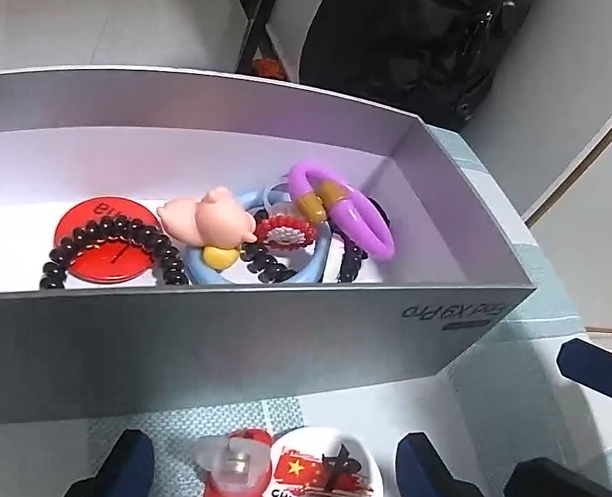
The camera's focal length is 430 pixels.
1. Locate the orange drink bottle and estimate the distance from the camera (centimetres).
I don't see any orange drink bottle in this image.
2. ok so point <443, 318> and point <365, 159>, which one is further away from the camera in this shot
point <365, 159>
3. At which pixel can you see the grey cardboard box, and how far away, in centimetres?
<132, 360>, 9.1 centimetres
4. ok so the red charm at <234, 476> and point <494, 422>, which one is further away from the camera in this shot
point <494, 422>
